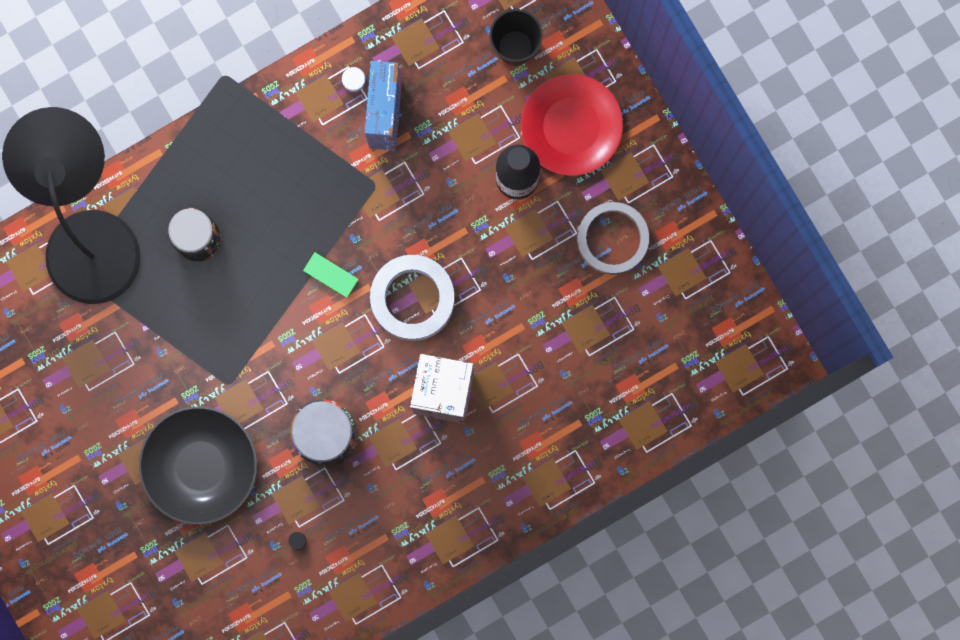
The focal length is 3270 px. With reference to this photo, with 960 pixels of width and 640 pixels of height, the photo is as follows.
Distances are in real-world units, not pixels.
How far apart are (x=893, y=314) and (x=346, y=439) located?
120.8 cm

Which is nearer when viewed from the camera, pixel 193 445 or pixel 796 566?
pixel 193 445

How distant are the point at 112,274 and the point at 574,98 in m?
0.687

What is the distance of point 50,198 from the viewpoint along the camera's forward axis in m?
4.291

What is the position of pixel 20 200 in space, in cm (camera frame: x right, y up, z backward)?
(-74.1, 19.3, -526.7)

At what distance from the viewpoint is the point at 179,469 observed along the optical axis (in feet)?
14.844

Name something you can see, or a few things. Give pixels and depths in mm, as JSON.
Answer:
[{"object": "block", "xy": [330, 275], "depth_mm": 4530}]

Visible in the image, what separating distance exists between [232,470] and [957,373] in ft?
4.353

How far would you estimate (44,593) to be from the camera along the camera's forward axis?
4517 millimetres

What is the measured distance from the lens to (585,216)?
4528 mm

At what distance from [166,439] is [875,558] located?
1.295m

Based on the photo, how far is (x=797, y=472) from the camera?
5.231m

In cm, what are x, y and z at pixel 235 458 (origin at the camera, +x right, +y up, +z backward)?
(-33.8, -19.2, -452.1)

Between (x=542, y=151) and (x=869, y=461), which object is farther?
(x=869, y=461)

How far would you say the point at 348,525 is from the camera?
14.837 feet

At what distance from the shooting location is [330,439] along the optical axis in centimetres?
440.1

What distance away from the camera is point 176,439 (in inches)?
178.08
